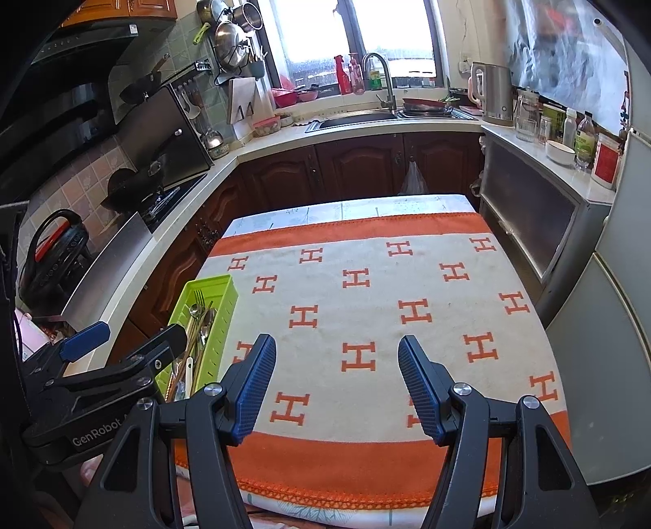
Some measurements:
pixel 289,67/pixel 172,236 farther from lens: pixel 289,67
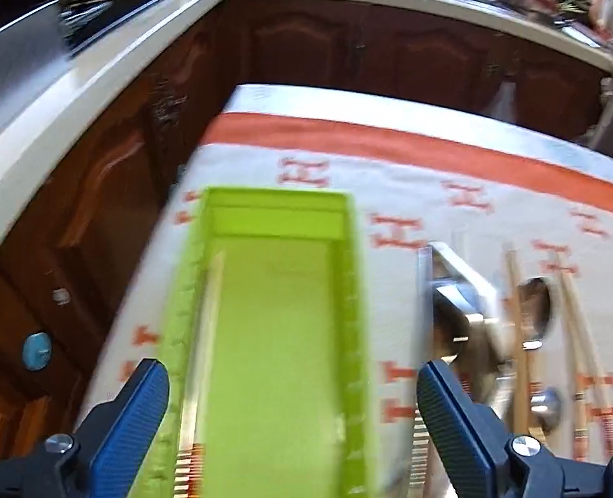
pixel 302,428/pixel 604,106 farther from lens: pixel 604,106
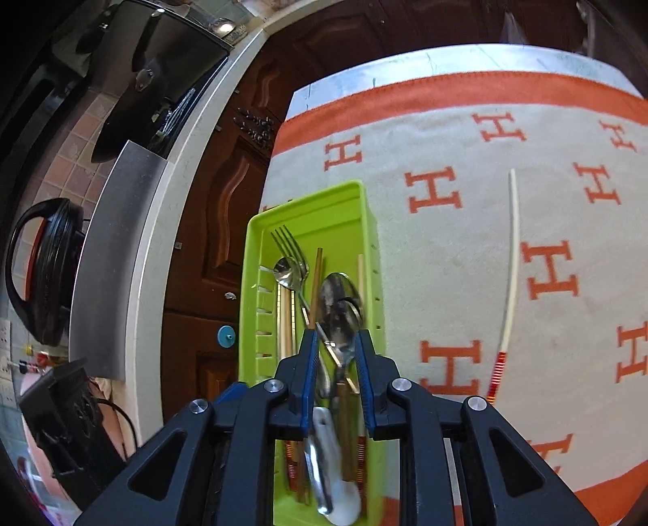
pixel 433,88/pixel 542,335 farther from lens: pixel 433,88
